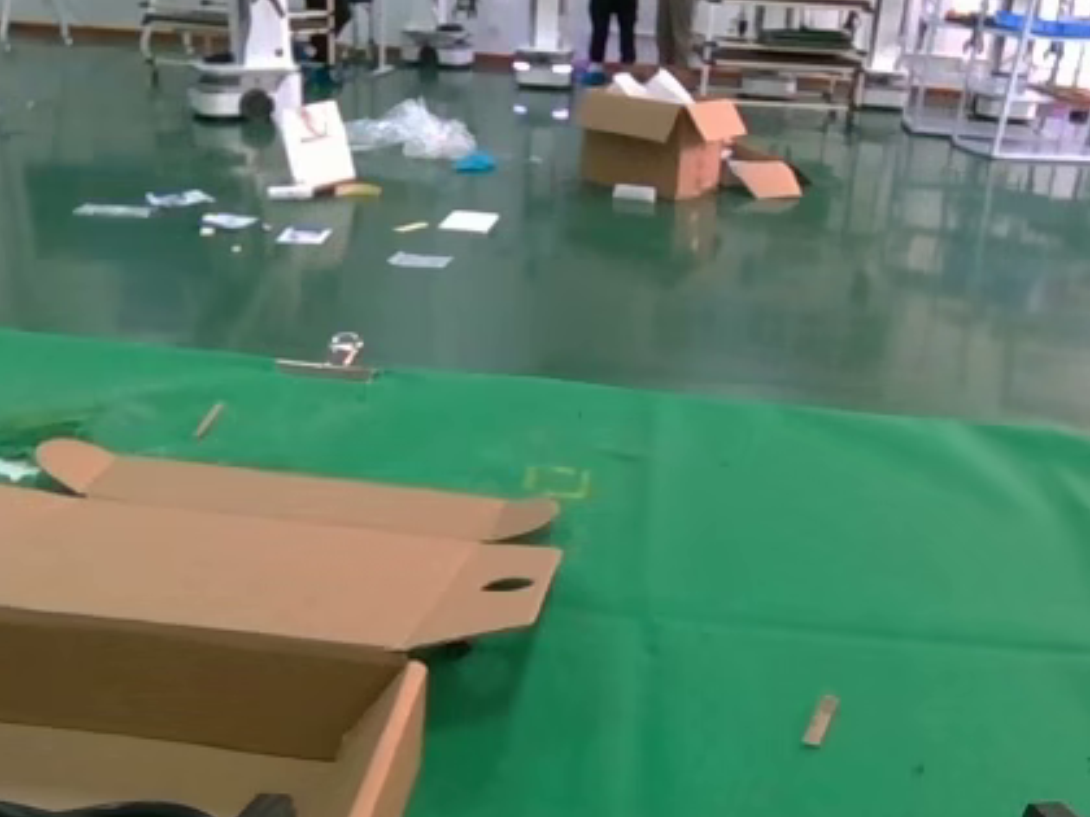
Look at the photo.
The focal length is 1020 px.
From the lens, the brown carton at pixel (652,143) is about 4.15 m away.
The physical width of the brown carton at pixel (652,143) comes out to 0.34 m.
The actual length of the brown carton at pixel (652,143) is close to 0.58 m.
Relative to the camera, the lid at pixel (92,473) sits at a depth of 0.60 m.
